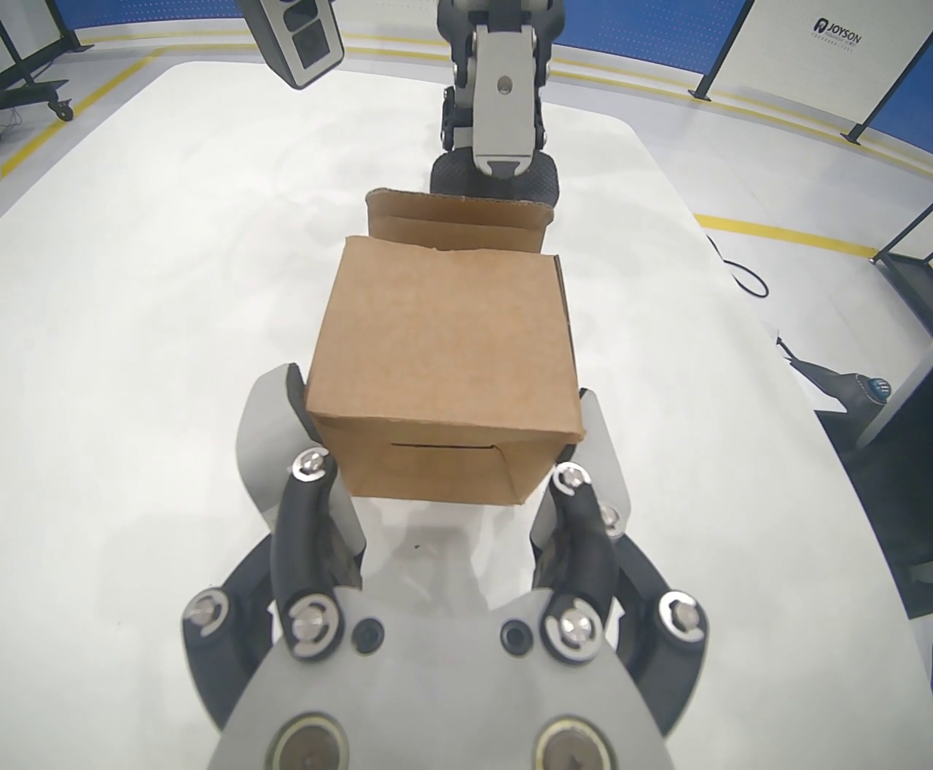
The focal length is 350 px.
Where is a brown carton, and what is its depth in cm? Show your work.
Pixel: (445, 343)
Opposite edges: (312, 362), (577, 383)
Apparent size = sqrt((577 - 312)^2 + (383 - 362)^2) = 266 px
Real size: about 7.6 cm
Distance from the camera = focal length * real size / apparent size = 350 * 7.6 / 266 = 10.0 cm
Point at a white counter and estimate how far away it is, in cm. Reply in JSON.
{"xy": [146, 291], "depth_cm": 20.6}
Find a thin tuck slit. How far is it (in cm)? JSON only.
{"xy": [437, 446], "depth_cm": 10.2}
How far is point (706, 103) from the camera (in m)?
2.341
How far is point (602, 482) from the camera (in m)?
0.090
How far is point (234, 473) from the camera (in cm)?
15.8
